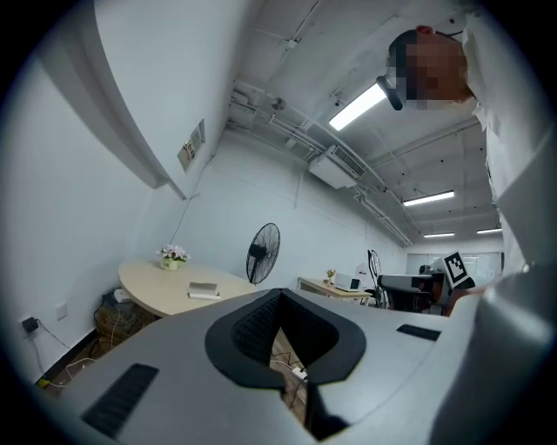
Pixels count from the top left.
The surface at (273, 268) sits 92.7 inches from the camera.
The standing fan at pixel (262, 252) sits 65.3 inches from the camera.
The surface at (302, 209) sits 107.7 inches from the camera.
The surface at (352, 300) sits 102.7 inches from the camera.
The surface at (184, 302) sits 18.4 inches from the camera.
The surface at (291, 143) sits 97.7 inches from the camera.
